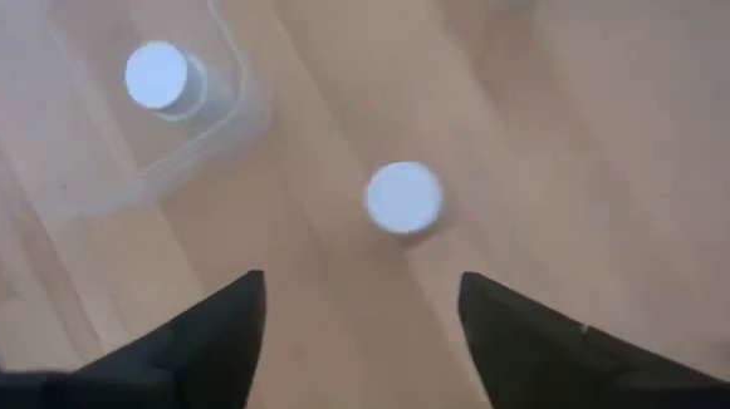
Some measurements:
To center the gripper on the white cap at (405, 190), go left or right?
Right.
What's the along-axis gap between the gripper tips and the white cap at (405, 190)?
~11.2 cm.
